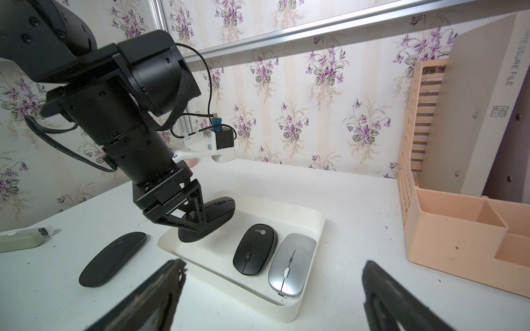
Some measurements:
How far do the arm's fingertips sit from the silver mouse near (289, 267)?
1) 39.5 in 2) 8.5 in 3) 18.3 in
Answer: 2
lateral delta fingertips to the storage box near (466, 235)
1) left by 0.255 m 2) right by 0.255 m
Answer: 2
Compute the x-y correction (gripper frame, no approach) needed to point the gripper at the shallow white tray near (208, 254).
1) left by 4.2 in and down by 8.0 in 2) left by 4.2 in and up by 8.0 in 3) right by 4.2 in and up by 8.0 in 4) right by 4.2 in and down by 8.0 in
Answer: 1
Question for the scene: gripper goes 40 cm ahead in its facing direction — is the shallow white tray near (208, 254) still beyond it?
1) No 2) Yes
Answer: 1
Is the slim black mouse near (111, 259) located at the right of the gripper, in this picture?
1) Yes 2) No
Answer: 2
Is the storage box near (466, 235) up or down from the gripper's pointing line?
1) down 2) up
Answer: 1
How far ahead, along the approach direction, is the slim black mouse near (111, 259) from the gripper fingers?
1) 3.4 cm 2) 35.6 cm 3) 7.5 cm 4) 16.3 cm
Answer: 4
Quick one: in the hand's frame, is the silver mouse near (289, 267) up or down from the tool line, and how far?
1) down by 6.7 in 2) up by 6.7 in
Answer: 1
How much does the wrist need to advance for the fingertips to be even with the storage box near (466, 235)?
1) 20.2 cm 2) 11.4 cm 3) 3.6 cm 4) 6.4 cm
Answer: 2
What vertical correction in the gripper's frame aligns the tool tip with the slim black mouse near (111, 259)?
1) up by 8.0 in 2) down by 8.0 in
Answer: 2
